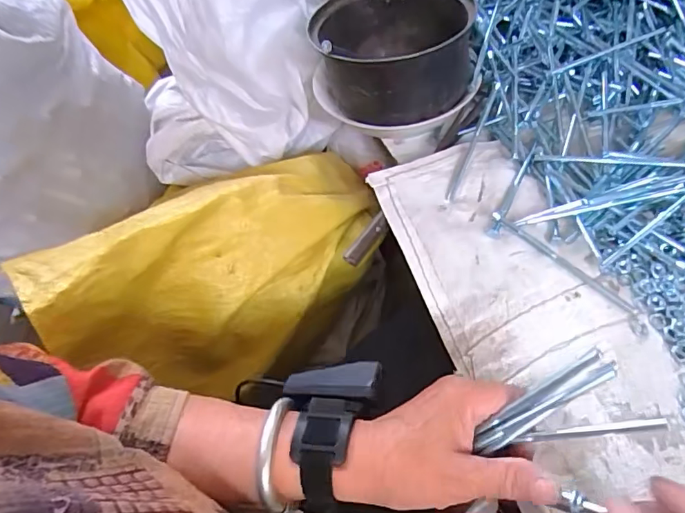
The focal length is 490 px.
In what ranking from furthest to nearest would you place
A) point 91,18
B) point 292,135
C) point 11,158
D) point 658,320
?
1. point 91,18
2. point 292,135
3. point 11,158
4. point 658,320

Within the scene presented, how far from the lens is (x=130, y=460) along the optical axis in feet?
0.96

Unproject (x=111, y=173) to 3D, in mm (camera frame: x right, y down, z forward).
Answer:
(-242, -91, 545)

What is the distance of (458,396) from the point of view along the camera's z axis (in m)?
0.31

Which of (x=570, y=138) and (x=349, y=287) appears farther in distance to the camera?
(x=349, y=287)

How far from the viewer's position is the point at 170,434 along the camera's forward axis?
336mm

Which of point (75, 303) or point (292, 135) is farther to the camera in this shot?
point (292, 135)

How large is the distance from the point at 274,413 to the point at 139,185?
1.099 ft

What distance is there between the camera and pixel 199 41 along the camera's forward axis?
54.3 cm

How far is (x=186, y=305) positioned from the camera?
0.49 m

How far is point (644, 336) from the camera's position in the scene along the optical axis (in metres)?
0.39

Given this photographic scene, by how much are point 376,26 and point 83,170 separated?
1.116 feet

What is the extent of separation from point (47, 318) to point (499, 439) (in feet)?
1.09

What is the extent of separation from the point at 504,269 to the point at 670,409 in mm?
162

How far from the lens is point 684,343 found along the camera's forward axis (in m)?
0.37

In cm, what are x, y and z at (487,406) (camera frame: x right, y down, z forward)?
(9.2, 9.3, 30.9)

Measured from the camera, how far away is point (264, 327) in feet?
1.73

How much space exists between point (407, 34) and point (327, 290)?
0.30 metres

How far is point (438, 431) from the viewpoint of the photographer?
0.31m

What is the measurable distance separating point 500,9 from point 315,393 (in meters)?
0.46

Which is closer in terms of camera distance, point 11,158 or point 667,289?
point 667,289

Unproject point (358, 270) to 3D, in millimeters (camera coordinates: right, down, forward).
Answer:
(21, 15, 591)

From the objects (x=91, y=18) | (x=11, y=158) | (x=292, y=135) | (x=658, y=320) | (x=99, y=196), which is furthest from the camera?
(x=91, y=18)
